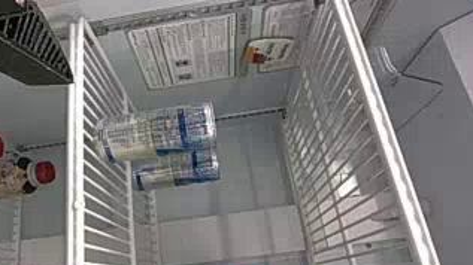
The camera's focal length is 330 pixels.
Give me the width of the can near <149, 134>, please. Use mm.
51 mm
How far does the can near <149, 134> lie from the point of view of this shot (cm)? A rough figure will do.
35 cm
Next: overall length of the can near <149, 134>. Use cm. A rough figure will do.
13 cm
